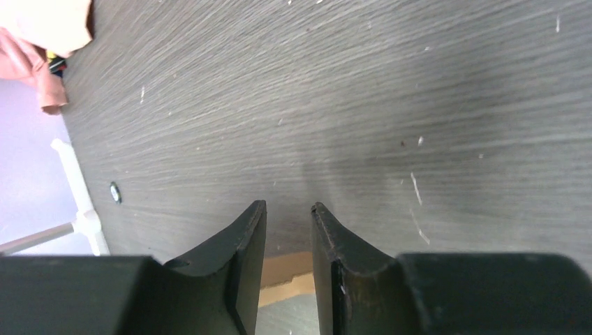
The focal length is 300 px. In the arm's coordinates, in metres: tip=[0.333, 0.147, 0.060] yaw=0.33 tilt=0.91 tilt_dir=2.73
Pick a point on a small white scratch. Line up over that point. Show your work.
Small white scratch: at (420, 232)
Going straight down, the gripper lands at: (342, 182)
Offset right in the image ≈ 0.048 m
Offset up in the image ≈ -0.017 m
Image right, in the arm's axes = (cos(yaw), sin(yaw)) = (cos(0.33), sin(0.33)) = (0.946, 0.324)
Image up, in the arm's axes = (-sin(yaw), cos(yaw)) = (-0.324, 0.946)
Move = offset right × image right + offset up × image up = 0.048 × (0.946, 0.324) + (-0.017) × (-0.324, 0.946) = (0.051, -0.001) m
Target = tip + move = (0.333, 0.147) + (0.051, -0.001) = (0.384, 0.146) m
Length of the move = √(0.051² + (-0.001)²) = 0.051 m
Already lined up (within 0.02 m)? 0.051 ≥ 0.02, so no
